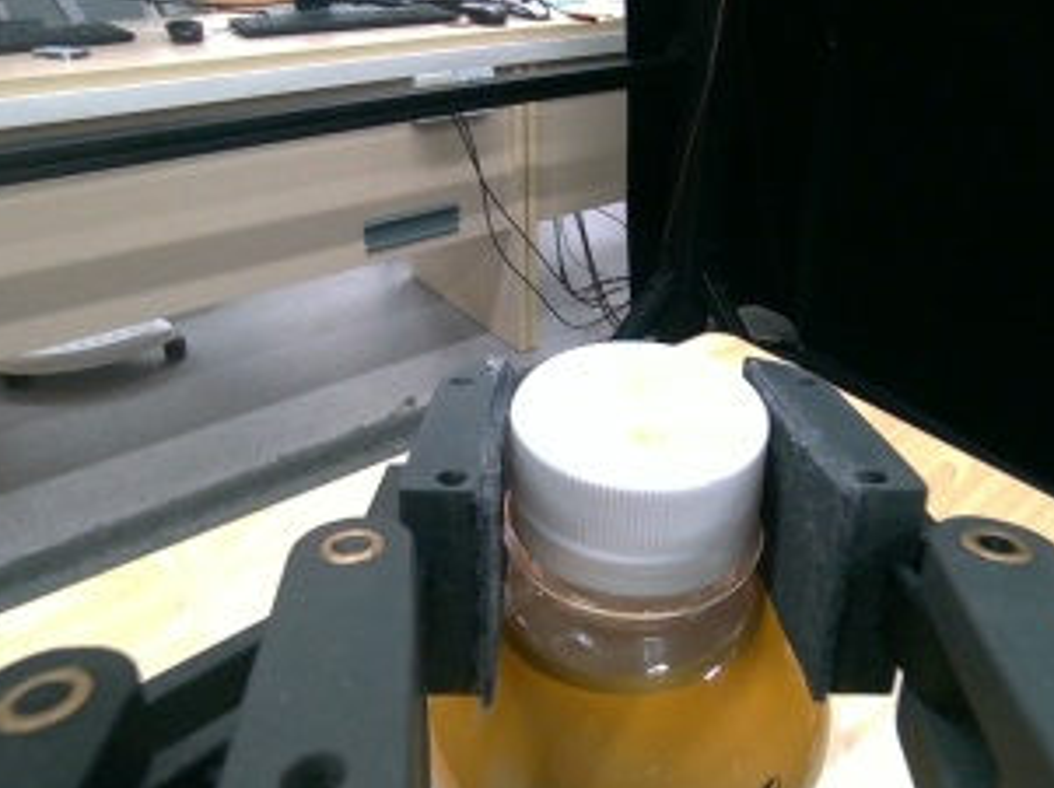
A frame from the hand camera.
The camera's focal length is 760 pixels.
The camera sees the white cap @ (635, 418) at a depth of 9 cm.
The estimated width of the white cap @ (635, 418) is 3 cm.
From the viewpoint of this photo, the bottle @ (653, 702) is 8 cm away.
